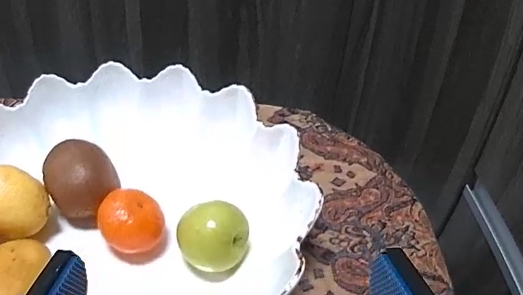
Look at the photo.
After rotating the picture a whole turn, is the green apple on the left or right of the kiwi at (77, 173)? right
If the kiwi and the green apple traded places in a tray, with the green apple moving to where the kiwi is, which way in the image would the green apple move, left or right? left
